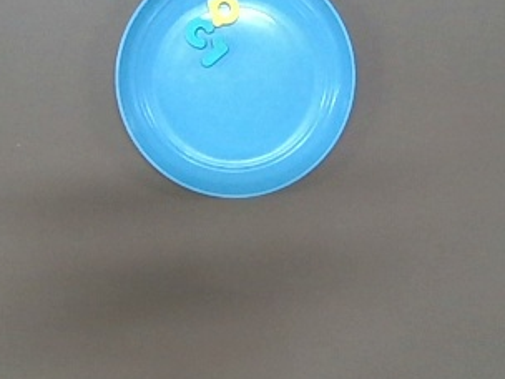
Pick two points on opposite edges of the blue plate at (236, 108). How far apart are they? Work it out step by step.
Real size: about 19.6 cm
Opposite edges: (117, 77), (354, 77)
Size in the image = 354 - 117 = 237 px
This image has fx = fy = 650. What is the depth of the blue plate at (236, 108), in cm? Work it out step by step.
Depth = focal length * real size / size in the image = 650 * 19.6 / 237 = 53.8 cm
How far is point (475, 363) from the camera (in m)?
0.62
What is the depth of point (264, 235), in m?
0.58
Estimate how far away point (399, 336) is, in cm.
60.9
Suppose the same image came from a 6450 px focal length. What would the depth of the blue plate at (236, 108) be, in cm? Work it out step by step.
Depth = focal length * real size / size in the image = 6450 * 19.6 / 237 = 533.4 cm
